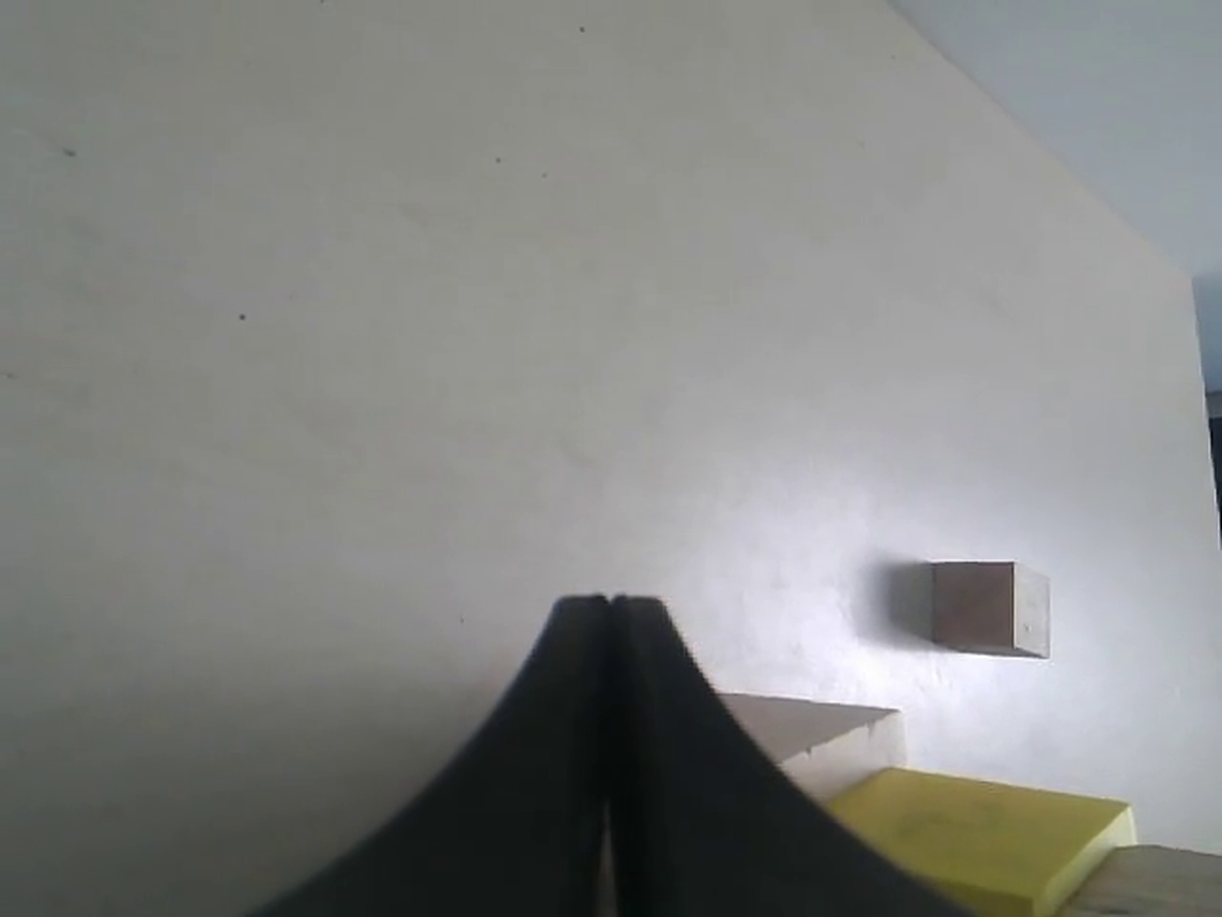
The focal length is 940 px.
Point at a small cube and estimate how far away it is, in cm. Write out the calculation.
Location: (990, 606)
Edges: (934, 609), (1049, 609)
Size in the image = 1049 − 934 = 115 px
True size ≈ 5.5 cm
Depth = focal length × true size ÷ size in the image = 940 × 5.5 ÷ 115 = 45.0 cm
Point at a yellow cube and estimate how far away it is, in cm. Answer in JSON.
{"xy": [1007, 851], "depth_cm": 19.6}
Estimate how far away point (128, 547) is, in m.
0.200
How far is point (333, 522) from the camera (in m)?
0.235
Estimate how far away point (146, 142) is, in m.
0.214
